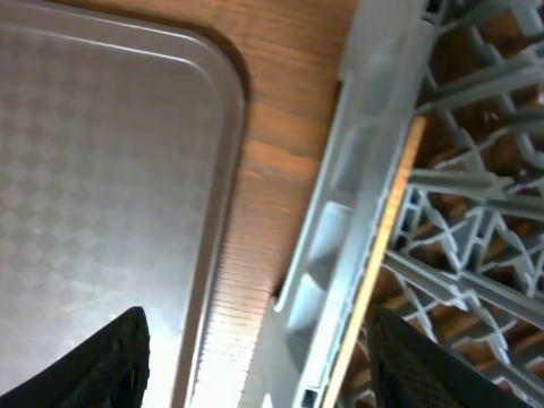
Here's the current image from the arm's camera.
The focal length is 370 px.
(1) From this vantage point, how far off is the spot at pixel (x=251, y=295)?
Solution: The spot at pixel (x=251, y=295) has a depth from the camera of 25.6 centimeters.
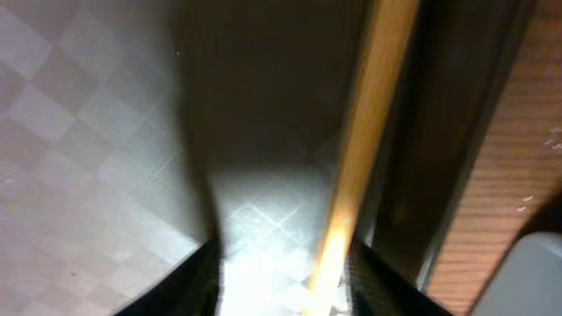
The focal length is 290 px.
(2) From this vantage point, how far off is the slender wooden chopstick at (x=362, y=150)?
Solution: The slender wooden chopstick at (x=362, y=150) has a depth from the camera of 7.7 centimeters.
